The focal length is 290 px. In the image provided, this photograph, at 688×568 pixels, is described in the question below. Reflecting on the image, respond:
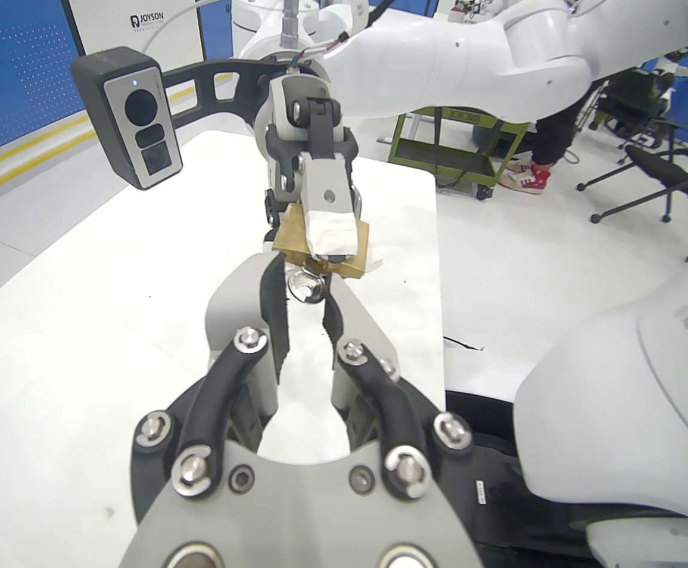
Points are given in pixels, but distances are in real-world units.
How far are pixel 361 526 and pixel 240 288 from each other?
6.9 centimetres

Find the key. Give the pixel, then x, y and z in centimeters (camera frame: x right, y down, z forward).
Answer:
(306, 287), at (-1.7, 0.2, 12.7)

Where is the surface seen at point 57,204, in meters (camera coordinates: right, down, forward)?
(-1.531, -0.426, 1.291)

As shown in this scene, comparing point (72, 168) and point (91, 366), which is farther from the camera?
point (72, 168)

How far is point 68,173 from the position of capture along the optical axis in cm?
146.8

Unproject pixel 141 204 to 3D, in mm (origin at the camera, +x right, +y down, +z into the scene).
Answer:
(-356, -140, 456)

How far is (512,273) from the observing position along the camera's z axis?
149.4 centimetres

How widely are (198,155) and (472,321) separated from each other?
3.830ft

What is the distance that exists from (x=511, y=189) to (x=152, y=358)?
7.832ft

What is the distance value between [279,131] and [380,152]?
2.249 meters

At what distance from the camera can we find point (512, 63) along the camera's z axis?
0.304 meters

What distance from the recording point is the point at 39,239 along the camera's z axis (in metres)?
1.128

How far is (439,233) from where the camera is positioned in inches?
64.42

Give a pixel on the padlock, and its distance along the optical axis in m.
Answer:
(293, 240), 0.133 m

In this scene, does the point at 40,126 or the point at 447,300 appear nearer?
the point at 447,300

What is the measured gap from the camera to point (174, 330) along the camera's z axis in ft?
1.057

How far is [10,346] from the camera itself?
26.3cm

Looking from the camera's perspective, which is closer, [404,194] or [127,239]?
[127,239]

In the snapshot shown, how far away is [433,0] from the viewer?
3.896 meters
